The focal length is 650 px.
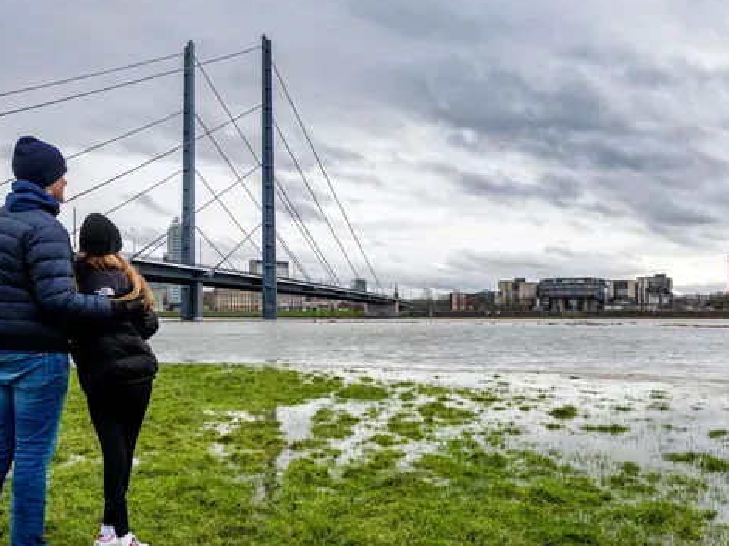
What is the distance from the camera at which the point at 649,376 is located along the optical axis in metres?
17.0

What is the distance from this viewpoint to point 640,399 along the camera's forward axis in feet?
40.0

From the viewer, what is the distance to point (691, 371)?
18570mm

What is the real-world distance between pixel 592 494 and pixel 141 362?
153 inches

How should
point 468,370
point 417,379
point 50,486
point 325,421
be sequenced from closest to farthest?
point 50,486, point 325,421, point 417,379, point 468,370

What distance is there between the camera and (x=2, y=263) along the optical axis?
3.89m

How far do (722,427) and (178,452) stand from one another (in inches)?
290

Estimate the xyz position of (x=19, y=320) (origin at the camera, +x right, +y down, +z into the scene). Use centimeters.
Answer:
(-201, 28, 391)

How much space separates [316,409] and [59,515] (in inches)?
235

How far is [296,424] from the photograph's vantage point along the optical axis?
30.8 feet

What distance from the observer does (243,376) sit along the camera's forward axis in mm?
16032

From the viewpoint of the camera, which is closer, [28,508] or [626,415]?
[28,508]

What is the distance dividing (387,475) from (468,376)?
1108 cm

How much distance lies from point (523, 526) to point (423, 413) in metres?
5.58

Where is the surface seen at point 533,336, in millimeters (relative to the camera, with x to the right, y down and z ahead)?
(12088, 4566, 46374)

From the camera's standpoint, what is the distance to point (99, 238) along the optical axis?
425cm

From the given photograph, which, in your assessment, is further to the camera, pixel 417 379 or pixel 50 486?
pixel 417 379

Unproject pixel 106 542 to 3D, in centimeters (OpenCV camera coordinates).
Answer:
(-168, 175, 432)

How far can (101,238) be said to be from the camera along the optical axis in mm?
4262

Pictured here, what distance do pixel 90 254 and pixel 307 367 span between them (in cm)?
1589

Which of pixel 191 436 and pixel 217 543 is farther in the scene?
pixel 191 436

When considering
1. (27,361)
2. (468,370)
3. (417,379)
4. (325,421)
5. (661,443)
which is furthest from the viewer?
(468,370)

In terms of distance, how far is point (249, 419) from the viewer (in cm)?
974
